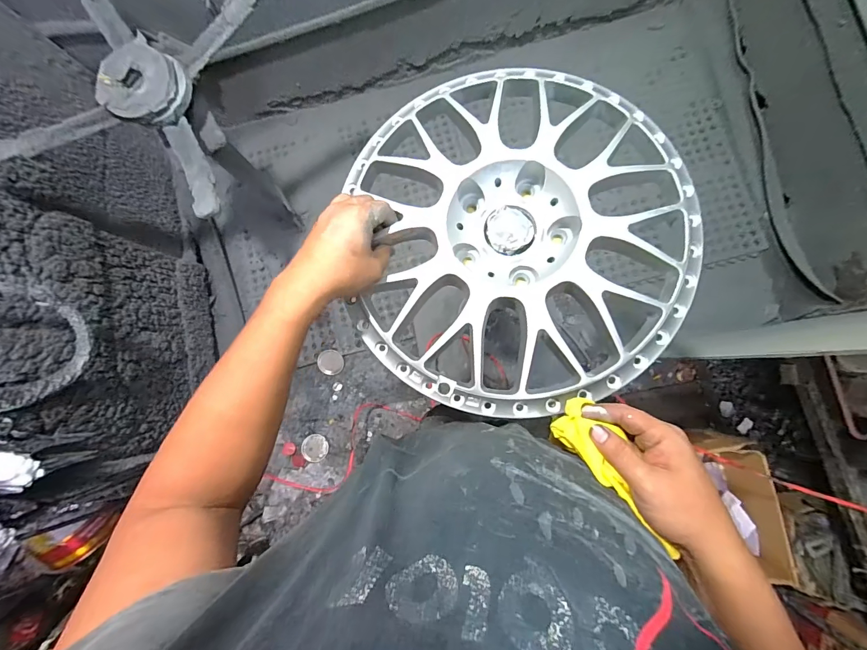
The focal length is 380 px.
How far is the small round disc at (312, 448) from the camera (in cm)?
141.2
